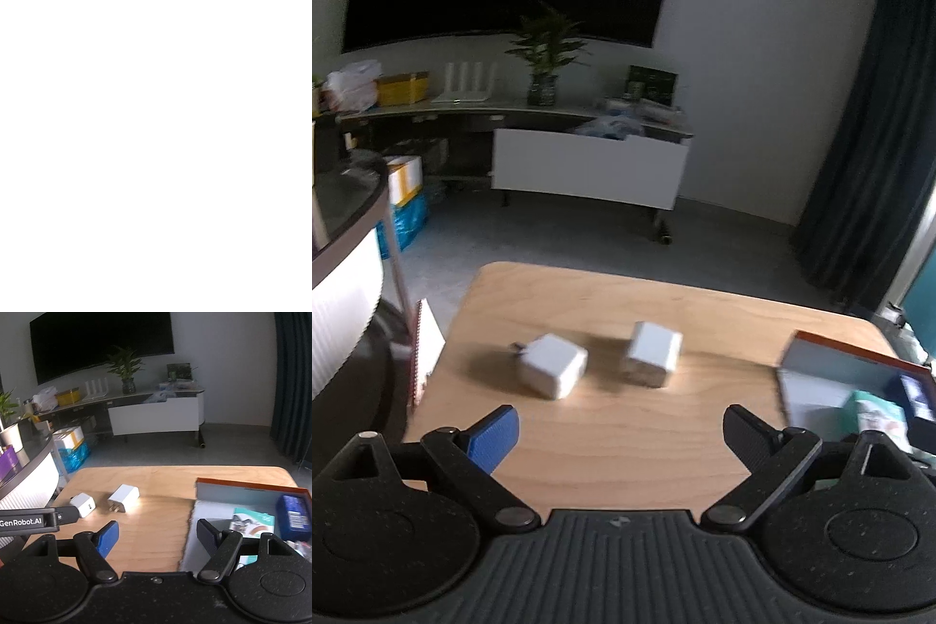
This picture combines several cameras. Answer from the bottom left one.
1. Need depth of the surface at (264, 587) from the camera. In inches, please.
1.6 inches
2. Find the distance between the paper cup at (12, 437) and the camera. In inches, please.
20.0 inches
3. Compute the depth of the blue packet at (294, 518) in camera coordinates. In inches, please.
8.1 inches
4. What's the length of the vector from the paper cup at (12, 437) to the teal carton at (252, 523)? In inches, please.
30.1 inches
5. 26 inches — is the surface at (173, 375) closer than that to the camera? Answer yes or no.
no
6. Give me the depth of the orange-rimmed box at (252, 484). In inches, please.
10.8 inches
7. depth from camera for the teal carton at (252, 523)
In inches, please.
8.6 inches
